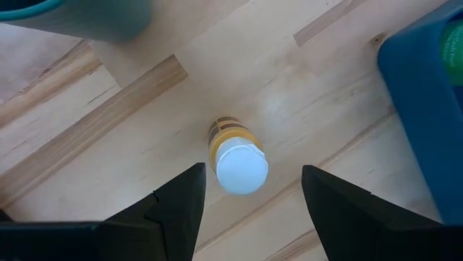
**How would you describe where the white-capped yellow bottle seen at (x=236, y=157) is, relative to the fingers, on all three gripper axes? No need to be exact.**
Left by 1 centimetre, then up by 0 centimetres, then forward by 1 centimetre

